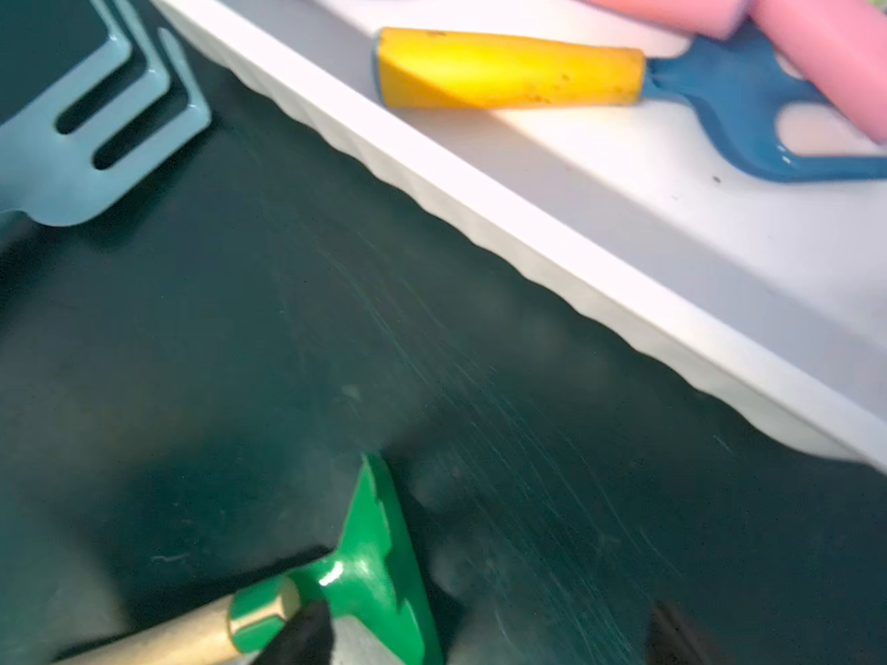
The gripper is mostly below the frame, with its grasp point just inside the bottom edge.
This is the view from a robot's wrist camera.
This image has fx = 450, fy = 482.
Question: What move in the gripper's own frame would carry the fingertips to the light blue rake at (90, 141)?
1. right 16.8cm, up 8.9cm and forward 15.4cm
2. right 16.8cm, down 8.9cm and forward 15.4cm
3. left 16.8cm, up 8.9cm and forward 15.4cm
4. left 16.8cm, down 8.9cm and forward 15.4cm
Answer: 3

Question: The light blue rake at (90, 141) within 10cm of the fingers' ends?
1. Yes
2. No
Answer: 2

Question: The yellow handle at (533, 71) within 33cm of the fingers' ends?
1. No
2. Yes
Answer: 2

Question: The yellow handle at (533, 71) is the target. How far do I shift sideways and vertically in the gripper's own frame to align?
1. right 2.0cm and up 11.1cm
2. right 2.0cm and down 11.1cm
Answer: 1

